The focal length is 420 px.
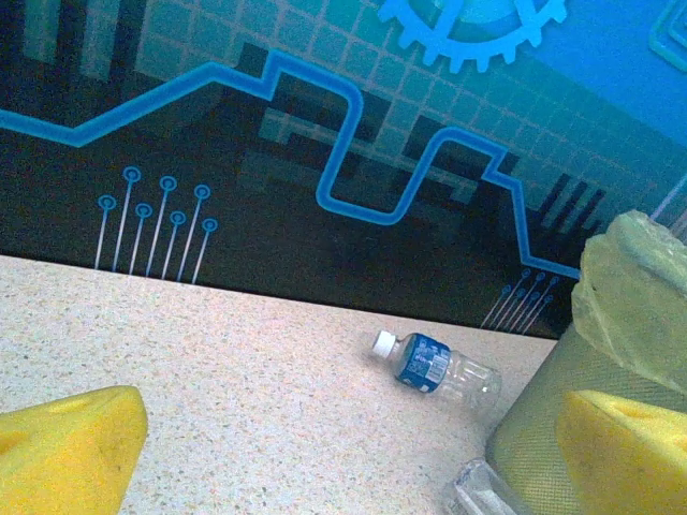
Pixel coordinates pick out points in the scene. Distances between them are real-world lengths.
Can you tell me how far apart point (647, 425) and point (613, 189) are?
71.5 cm

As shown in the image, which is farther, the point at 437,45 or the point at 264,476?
the point at 437,45

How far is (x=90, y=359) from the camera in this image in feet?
1.246

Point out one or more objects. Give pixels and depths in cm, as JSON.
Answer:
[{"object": "bin", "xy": [633, 311], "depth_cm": 32.1}]

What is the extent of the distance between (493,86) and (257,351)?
0.425 metres

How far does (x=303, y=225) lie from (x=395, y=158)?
144mm

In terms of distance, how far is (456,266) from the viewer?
654 millimetres

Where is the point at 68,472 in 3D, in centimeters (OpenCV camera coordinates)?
(-4.7, 3.7, 7.0)

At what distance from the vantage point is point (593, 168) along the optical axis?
0.627 meters

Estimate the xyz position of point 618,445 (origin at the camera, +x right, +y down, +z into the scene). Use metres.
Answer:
(0.049, 0.033, 0.073)

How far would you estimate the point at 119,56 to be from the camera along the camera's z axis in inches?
15.12

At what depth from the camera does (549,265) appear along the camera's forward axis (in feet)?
2.350

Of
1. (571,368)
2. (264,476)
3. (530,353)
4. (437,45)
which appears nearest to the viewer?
(264,476)

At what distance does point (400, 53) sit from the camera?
1.497 ft

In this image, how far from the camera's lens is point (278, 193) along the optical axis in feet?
1.652

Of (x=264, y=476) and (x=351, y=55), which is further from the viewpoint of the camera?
(x=351, y=55)

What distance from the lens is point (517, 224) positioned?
64.4 cm

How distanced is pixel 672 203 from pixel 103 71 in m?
0.869
